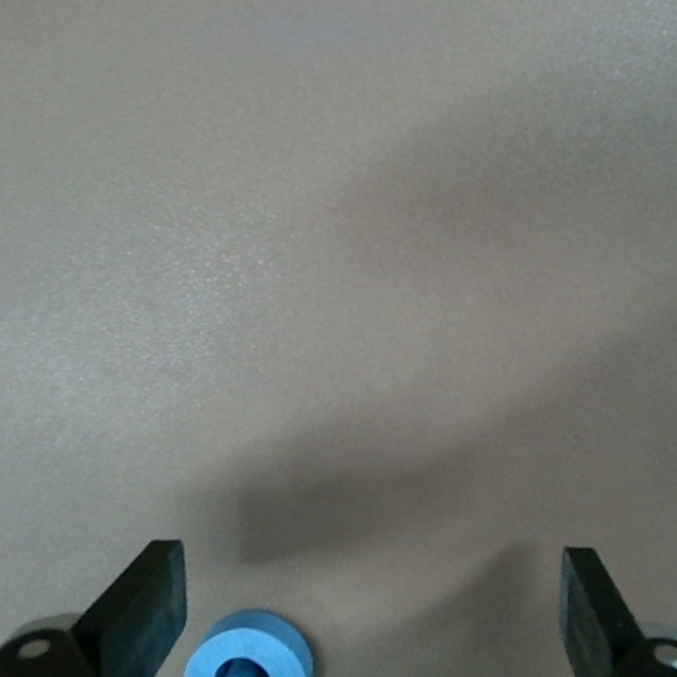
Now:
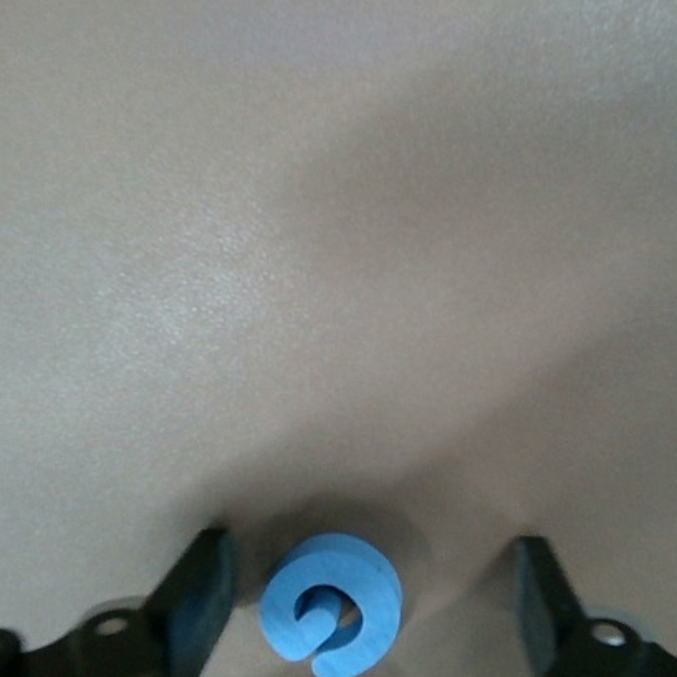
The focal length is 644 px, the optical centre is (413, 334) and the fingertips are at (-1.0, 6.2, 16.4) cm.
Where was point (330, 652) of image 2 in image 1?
out of view
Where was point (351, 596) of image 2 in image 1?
[265, 669]
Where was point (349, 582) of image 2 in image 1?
[264, 656]
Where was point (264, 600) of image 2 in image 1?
[189, 665]
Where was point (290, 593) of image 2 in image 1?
[211, 663]
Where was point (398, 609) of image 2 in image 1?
out of view
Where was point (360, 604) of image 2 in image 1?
out of view
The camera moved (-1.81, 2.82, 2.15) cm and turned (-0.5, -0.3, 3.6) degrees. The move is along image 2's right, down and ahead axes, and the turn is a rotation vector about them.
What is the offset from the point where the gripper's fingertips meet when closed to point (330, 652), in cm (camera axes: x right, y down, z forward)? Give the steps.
In image 1: out of view, so can't triangulate
Estimated depth ≈ 14.7 cm
Right of the camera = (x − centre x) × depth / focal length = (330 − 413) × 14.7 / 644 = -1.9 cm
Down from the camera = (y − centre y) × depth / focal length = (652 − 334) × 14.7 / 644 = 7.3 cm
Offset = (right, down, depth) − fingertips = (-1.9, 7.3, 14.7) − (-1.0, 6.2, 16.4) = (-0.9, 1.1, -1.7) cm
If I closed now, would that point be between the fingertips? yes
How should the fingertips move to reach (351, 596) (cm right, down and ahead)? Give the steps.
In image 1: (265, 669)
Lens distortion: small
Corrected for the turn = (265, 669) rotated by (0.5, 0.3, -3.6) degrees = (290, 670)
Disparity in y = 670 − 596 = 74 px
Pixels from centre = 670 − 334 = 336 px
Depth = (focal length × move down − pixels from centre × move ahead) / disparity = (644 × 2.82 − 336 × 2.15) / 74 = (1816.08 − 722.4) / 74 = 1093.68 / 74 = 14.8 cm
Right of the camera = (x − centre x) × depth / focal length = (351 − 413) × 14.8 / 644 = -1.4 cm
Down from the camera = (y − centre y) × depth / focal length = (596 − 334) × 14.8 / 644 = 6.0 cm
Offset = (right, down, depth) − fingertips = (-1.4, 6.0, 14.8) − (-1.0, 6.2, 16.4) = (-0.4, -0.2, -1.6) cm
If I closed now, would that point be between the fingertips? yes
